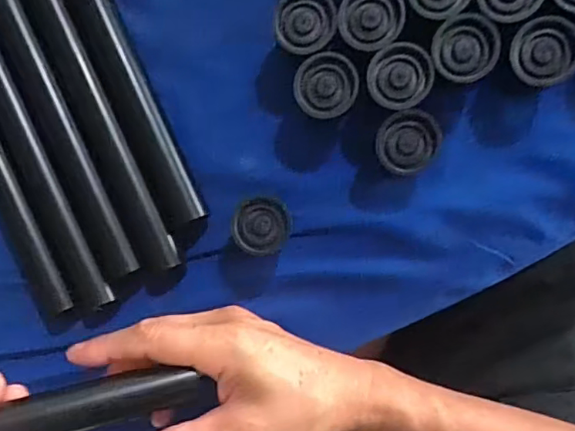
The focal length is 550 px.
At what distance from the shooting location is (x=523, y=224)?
343mm

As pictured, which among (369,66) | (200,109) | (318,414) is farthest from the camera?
(200,109)

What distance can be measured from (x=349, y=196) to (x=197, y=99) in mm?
115

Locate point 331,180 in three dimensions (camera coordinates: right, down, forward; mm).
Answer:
(26, -20, 350)

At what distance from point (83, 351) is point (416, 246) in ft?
0.673

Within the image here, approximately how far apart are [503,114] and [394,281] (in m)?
0.115

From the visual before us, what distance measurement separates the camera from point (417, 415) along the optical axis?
0.293 metres

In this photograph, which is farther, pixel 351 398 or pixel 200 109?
pixel 200 109

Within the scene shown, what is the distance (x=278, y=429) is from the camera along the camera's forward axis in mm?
274

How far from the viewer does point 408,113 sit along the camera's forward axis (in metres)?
0.320

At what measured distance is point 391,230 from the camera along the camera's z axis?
34.7 cm

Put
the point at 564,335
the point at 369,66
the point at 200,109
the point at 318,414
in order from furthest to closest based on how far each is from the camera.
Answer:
the point at 564,335, the point at 200,109, the point at 369,66, the point at 318,414

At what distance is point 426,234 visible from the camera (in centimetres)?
34.4

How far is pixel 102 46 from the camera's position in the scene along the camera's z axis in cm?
34.2

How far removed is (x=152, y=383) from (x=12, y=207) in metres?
0.148

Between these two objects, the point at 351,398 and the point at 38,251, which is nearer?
the point at 351,398

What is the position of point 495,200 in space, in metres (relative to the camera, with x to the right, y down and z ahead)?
(0.123, -0.007, 0.346)

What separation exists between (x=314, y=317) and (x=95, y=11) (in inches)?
9.05

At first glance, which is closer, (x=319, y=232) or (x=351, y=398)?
(x=351, y=398)

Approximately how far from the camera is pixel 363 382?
298mm

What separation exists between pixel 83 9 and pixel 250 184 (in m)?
0.145

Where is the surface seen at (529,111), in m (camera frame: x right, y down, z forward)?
(0.139, -0.058, 0.346)

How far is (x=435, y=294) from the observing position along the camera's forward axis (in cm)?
34.5
